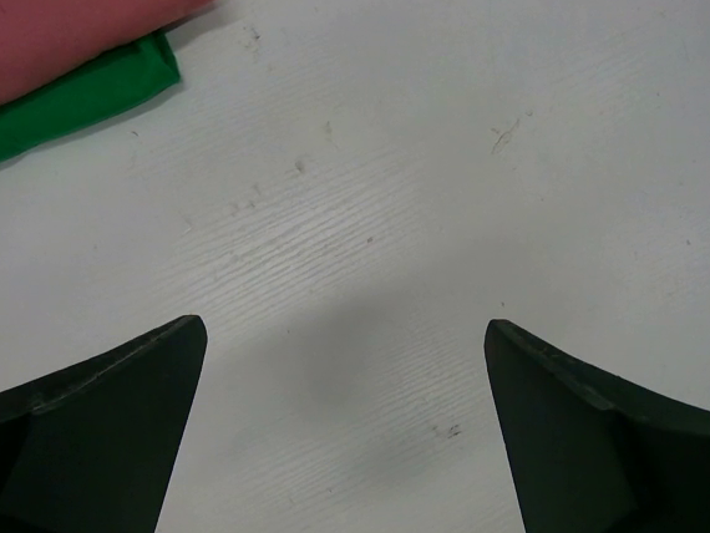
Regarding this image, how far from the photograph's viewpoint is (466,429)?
0.986ft

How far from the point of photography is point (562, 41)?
311 mm

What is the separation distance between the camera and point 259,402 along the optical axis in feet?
0.97

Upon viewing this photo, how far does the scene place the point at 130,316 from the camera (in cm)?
29.6

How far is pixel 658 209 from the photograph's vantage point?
31.0cm

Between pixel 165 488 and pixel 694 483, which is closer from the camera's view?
pixel 694 483

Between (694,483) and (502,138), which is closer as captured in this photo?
(694,483)

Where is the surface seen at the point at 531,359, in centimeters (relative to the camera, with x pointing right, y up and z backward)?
(4.0, -2.1, -11.0)

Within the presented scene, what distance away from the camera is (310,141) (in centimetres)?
30.4

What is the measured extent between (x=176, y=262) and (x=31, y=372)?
0.11 meters

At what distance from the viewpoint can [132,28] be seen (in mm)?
265

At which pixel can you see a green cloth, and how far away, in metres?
(81, 103), 0.279 metres

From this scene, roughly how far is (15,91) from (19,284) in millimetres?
112

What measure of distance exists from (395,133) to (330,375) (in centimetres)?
15.5

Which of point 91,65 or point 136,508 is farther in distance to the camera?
point 91,65

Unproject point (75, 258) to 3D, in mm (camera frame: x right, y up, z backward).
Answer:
(-170, 5, -296)

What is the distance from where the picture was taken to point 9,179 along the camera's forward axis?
296mm
